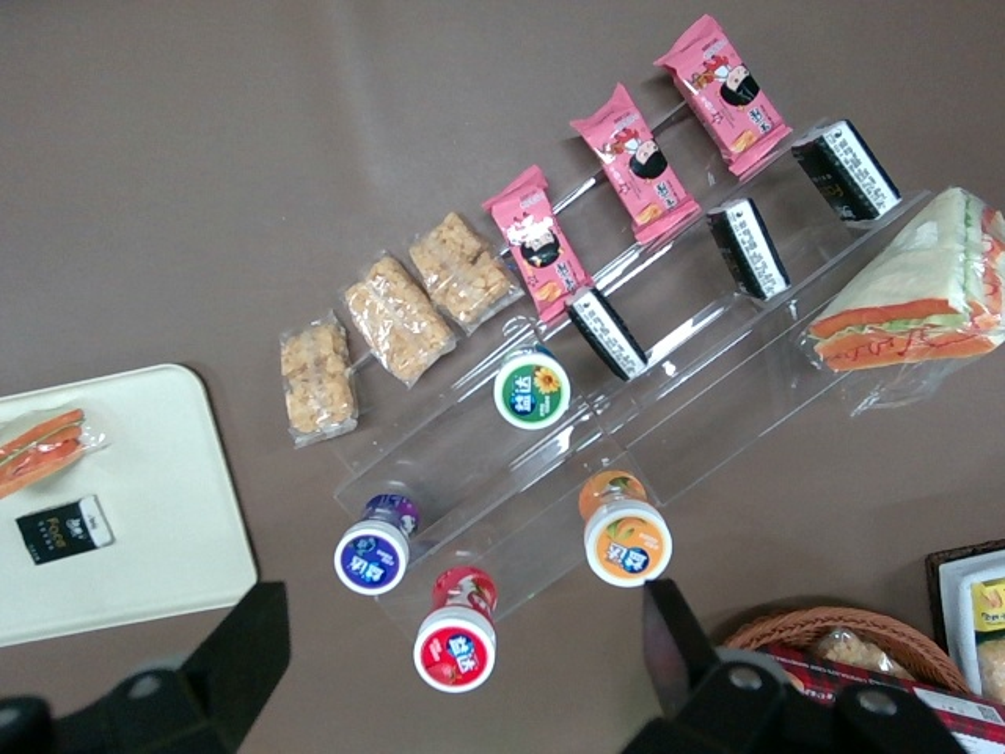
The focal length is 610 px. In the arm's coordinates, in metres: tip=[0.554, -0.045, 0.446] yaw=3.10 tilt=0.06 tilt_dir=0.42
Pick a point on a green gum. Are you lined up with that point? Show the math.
Green gum: pixel (533, 391)
Going straight down, the gripper lands at: (517, 391)
Gap right in the image ≈ 0.011 m
Gap up in the image ≈ -0.001 m
Image right, in the arm's axes = (cos(yaw), sin(yaw)) = (cos(3.10), sin(3.10)) = (-0.999, 0.042)
Image up, in the arm's axes = (-sin(yaw), cos(yaw)) = (-0.042, -0.999)
Move = gap right * image right + gap up * image up = 0.011 * (-0.999, 0.042) + (-0.001) * (-0.042, -0.999) = (-0.011, 0.001) m
Goal = tip + move = (0.554, -0.045) + (-0.011, 0.001) = (0.543, -0.044) m
Distance to move = sqrt((-0.011)^2 + 0.001^2) = 0.011 m
Lined up (within 0.02 m)? 0.011 < 0.02, so yes
